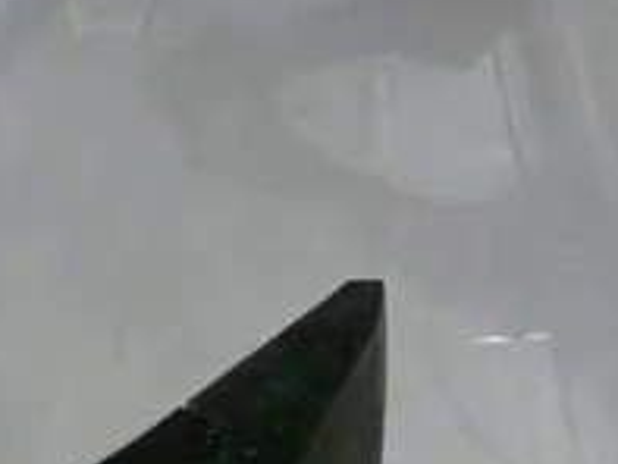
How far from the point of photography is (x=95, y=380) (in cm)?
23.9

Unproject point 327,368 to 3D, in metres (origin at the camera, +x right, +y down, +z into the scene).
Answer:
(0.002, 0.011, 0.083)

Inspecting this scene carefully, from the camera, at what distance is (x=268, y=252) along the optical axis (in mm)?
263

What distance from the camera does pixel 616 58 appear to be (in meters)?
0.308

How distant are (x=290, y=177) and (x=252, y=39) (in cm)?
7.2

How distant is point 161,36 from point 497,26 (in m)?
0.112

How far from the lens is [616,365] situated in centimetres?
22.5

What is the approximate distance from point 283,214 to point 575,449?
10.1 cm

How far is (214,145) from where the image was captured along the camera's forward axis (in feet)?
0.975

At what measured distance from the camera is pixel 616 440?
21.1cm

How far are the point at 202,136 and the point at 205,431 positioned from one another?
23.3 cm

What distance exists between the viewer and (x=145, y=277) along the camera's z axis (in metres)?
0.261

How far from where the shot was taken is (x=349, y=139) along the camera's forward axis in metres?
0.292

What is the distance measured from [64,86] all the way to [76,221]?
0.064 metres

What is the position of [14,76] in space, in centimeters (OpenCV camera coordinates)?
(-9.2, -5.0, 33.3)

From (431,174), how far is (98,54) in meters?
0.125

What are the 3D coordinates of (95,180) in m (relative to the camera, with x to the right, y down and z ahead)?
(-0.058, -0.015, 0.291)

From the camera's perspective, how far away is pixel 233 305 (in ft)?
0.824
